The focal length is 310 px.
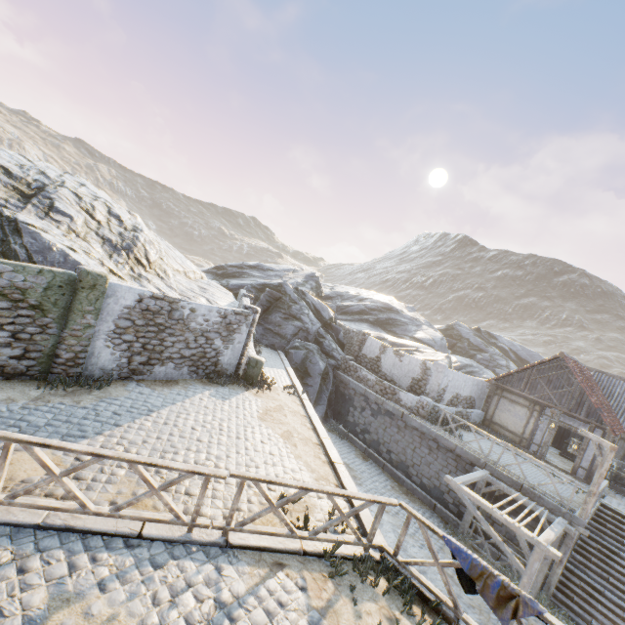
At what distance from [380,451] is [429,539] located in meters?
12.5

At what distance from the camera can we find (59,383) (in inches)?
339

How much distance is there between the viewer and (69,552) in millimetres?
4488

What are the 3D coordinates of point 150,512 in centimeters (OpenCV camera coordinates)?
(-289, 357, 558)

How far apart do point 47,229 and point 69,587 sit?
35.4 feet

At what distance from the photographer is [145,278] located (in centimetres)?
1542

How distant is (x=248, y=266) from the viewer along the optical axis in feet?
106

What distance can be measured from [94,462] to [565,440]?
84.4ft

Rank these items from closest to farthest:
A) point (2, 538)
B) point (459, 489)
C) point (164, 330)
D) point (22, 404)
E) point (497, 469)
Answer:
point (2, 538), point (22, 404), point (164, 330), point (459, 489), point (497, 469)

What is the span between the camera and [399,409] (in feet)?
58.1

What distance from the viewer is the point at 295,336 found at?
21.9 metres

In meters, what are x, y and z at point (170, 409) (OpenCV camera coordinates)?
(-4.20, 2.87, 9.24)

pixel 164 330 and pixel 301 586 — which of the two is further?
pixel 164 330

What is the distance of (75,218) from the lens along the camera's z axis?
14.2m

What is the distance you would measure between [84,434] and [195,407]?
10.6 ft

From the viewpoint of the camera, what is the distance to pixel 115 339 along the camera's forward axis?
9.56 metres

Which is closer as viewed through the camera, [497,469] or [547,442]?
[497,469]

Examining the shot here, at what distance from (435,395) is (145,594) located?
16482 millimetres

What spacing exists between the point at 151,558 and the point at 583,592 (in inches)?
619

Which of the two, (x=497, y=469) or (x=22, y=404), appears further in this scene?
(x=497, y=469)

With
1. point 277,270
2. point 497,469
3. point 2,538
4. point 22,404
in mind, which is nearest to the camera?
point 2,538

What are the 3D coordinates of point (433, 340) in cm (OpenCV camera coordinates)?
(1234, 285, 3198)

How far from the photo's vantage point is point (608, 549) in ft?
41.2
